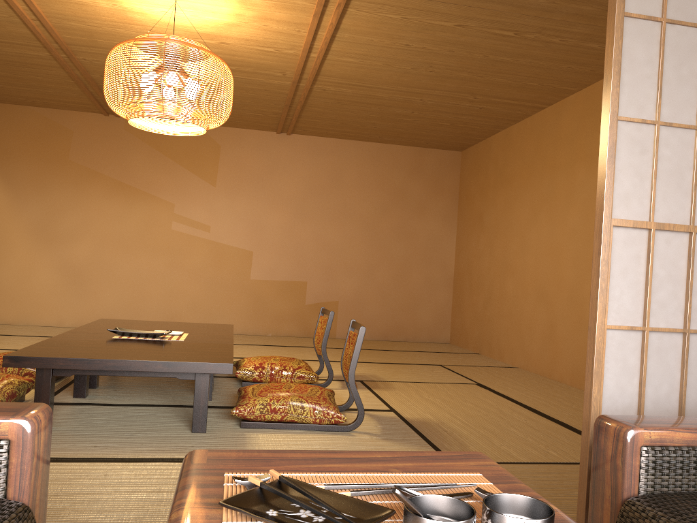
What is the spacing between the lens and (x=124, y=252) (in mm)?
7092

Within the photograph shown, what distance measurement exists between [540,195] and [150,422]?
4.17m

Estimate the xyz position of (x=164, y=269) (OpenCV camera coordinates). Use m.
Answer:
(-2.19, -0.05, 7.18)

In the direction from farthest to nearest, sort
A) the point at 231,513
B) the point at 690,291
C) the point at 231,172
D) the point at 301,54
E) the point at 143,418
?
the point at 231,172 > the point at 301,54 > the point at 143,418 > the point at 690,291 > the point at 231,513

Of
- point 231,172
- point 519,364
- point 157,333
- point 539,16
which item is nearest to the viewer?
point 157,333

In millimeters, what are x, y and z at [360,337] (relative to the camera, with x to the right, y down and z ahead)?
(61, 328, 3099)

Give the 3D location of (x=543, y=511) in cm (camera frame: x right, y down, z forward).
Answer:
(24, 29, 74)

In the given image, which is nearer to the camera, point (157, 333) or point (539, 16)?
point (157, 333)

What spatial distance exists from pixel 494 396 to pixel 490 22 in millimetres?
2552

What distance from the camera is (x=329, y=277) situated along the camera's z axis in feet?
24.8

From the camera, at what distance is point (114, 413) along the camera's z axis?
317cm

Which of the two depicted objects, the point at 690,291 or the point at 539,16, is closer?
the point at 690,291

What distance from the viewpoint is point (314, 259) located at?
751 centimetres

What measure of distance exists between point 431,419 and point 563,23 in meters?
2.64

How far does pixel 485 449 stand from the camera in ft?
9.60

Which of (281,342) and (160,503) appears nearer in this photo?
(160,503)

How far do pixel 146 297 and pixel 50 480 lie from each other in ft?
17.0

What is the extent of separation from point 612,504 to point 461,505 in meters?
0.71

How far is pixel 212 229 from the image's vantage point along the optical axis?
23.9 feet

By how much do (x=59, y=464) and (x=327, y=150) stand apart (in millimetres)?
5733

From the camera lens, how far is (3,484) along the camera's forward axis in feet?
3.35

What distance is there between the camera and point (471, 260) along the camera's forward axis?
23.9 ft

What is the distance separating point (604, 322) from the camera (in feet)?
5.53
